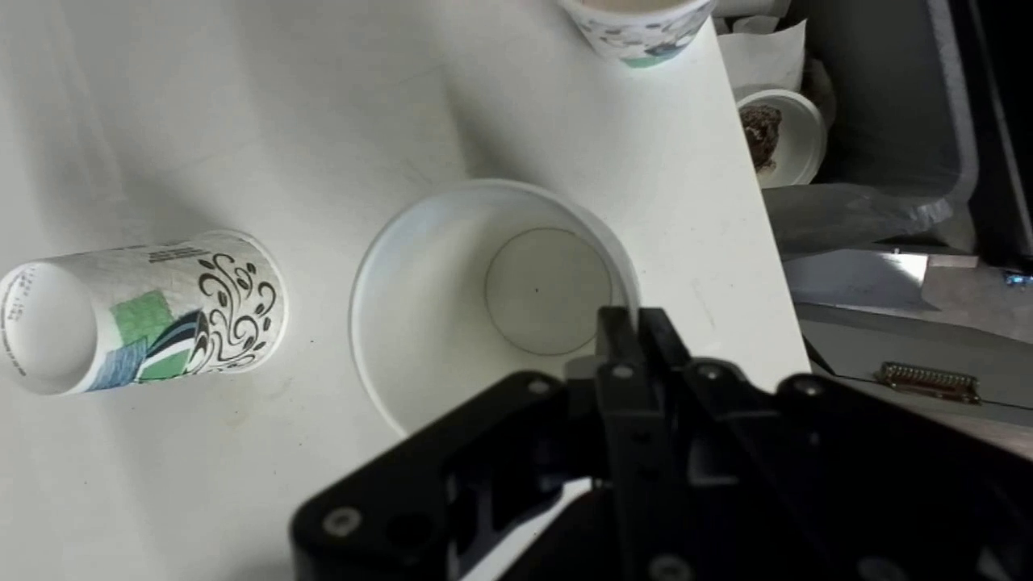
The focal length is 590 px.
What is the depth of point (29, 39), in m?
0.38
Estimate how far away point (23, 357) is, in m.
0.27
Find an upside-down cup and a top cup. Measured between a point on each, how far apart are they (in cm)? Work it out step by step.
Upside-down cup: pixel (202, 311), depth ≈ 29.9 cm
Top cup: pixel (436, 322), depth ≈ 23.1 cm
Offset across the image ≈ 12.8 cm
Depth offset = 29.9 − 23.1 = 6.8 cm
Distance = √(offset across the image² + depth offset²) = √(12.8² + 6.8²) = 14.5 cm
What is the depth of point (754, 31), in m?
0.76
